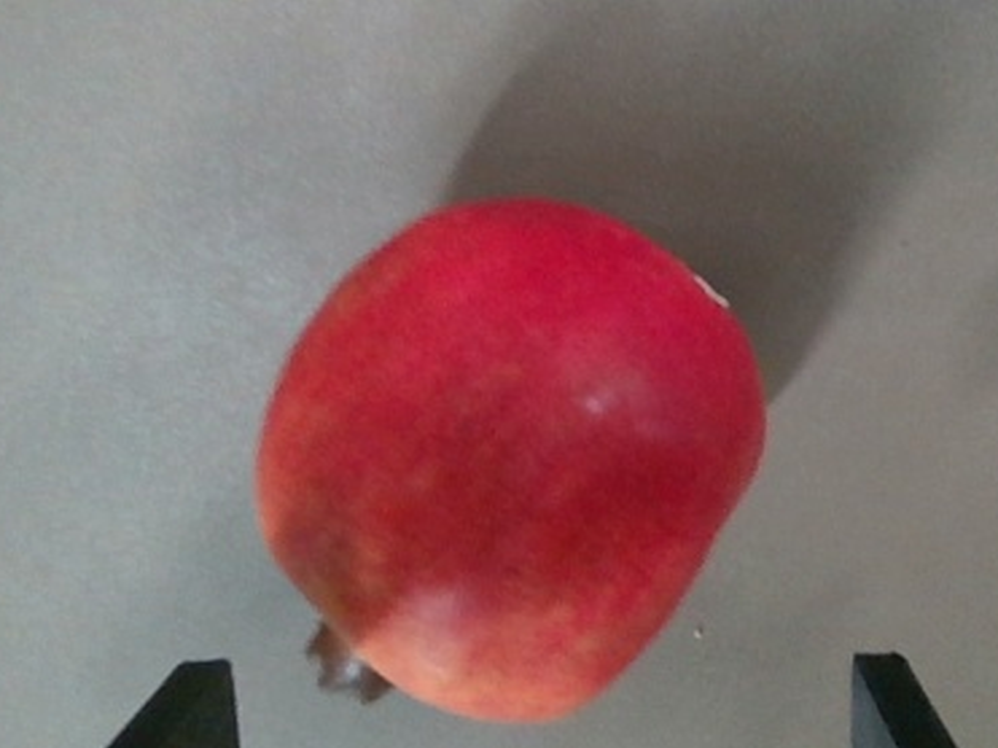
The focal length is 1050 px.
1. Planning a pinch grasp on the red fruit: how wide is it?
The red fruit: about 66 millimeters.
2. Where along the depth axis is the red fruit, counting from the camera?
136 millimeters or so.
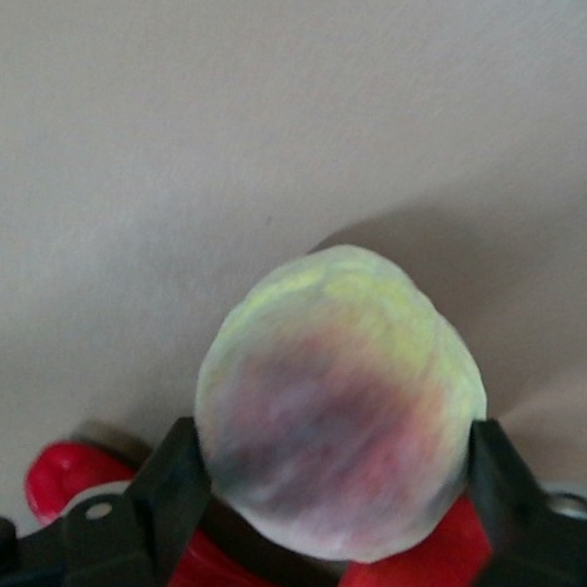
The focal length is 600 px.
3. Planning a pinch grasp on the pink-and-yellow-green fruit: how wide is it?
The pink-and-yellow-green fruit: about 70 millimeters.
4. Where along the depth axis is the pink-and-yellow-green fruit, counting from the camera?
131 millimeters or so.
